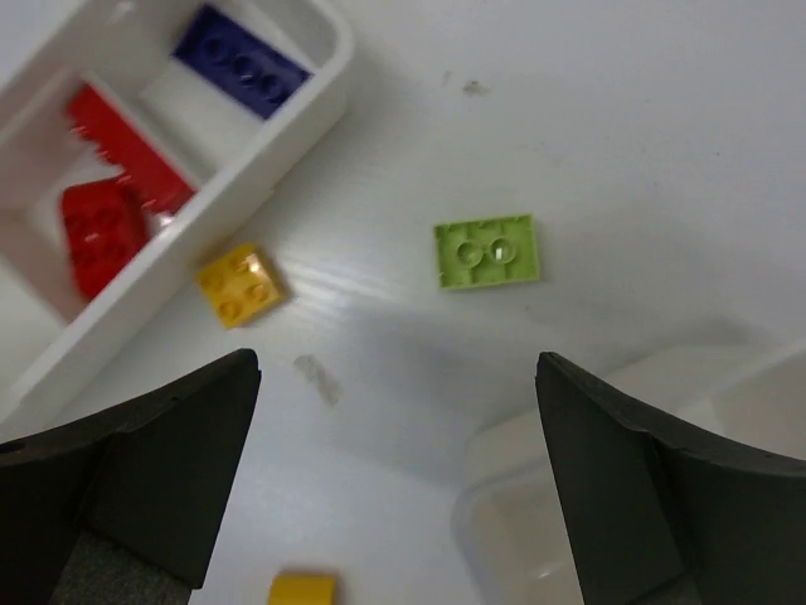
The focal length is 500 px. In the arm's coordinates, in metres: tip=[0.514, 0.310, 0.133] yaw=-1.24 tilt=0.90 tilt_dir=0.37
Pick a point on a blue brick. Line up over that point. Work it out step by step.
Blue brick: pixel (233, 59)
Going straight down, the gripper lands at: (412, 342)
Gap right in the picture ≈ -0.083 m
Gap up in the picture ≈ 0.132 m
Picture right, in the arm's axes = (cos(yaw), sin(yaw)) = (cos(-1.24), sin(-1.24)) = (0.325, -0.946)
Picture up, in the arm's axes = (-sin(yaw), cos(yaw)) = (0.946, 0.325)
Move = gap right · picture right + gap up · picture up = -0.083 · (0.325, -0.946) + 0.132 · (0.946, 0.325) = (0.098, 0.121) m
Goal = tip + move = (0.514, 0.310) + (0.098, 0.121) = (0.612, 0.431) m
Distance to move = √(0.098² + 0.121²) = 0.156 m
Lined up to begin with (within 0.02 m)? 0.156 ≥ 0.02, so no
